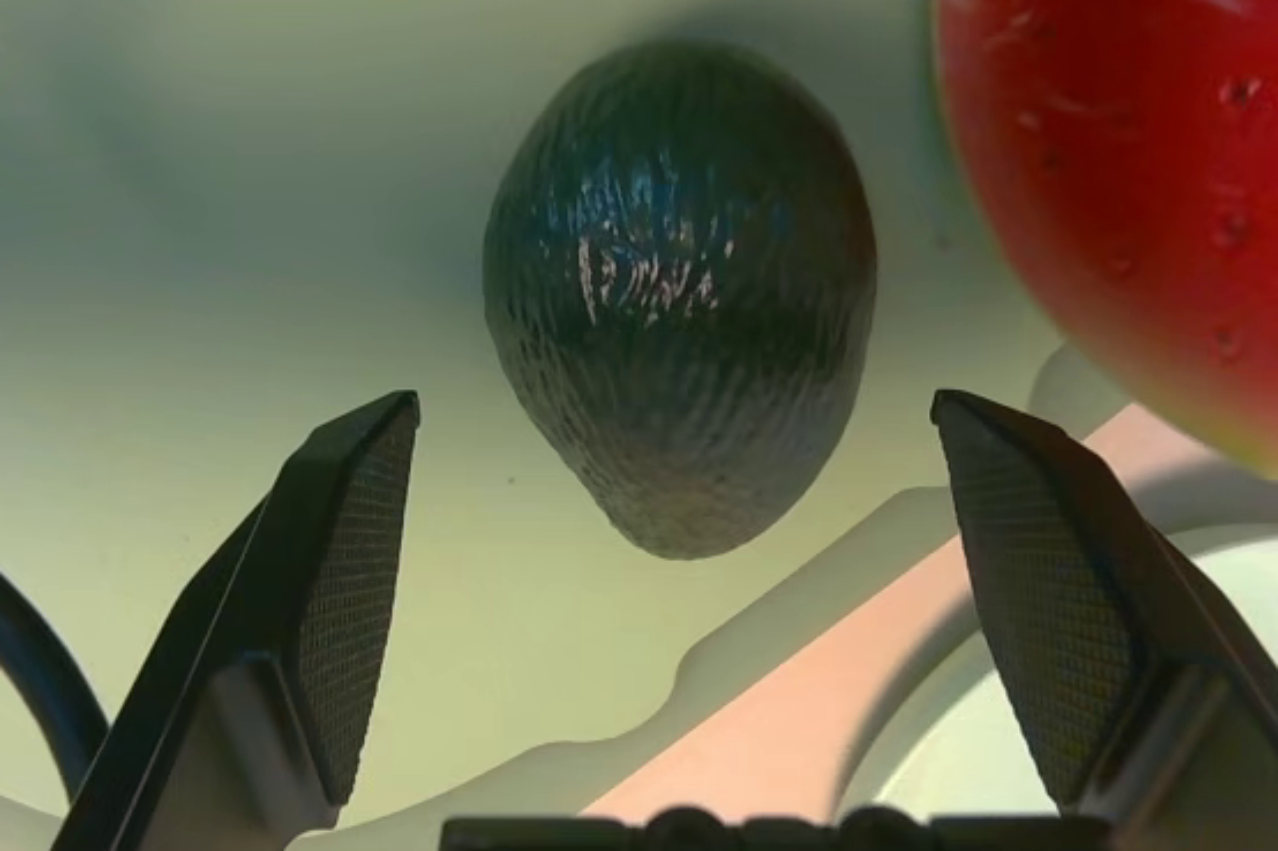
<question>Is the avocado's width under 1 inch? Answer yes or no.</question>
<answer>No.</answer>
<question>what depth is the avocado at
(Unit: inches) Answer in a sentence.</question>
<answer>Measured from the camera, the avocado is 4.9 inches away.</answer>
